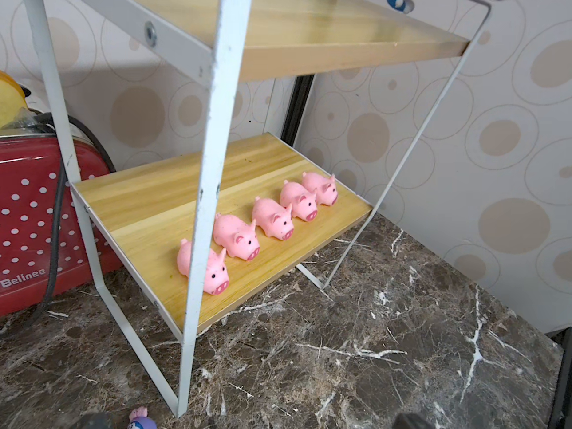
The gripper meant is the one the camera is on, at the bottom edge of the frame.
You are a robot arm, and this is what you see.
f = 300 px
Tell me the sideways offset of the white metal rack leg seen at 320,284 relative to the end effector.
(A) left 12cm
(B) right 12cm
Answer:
B
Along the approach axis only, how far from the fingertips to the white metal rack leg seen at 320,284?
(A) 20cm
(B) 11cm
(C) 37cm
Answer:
C
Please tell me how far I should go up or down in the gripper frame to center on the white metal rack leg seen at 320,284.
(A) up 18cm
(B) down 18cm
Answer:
B
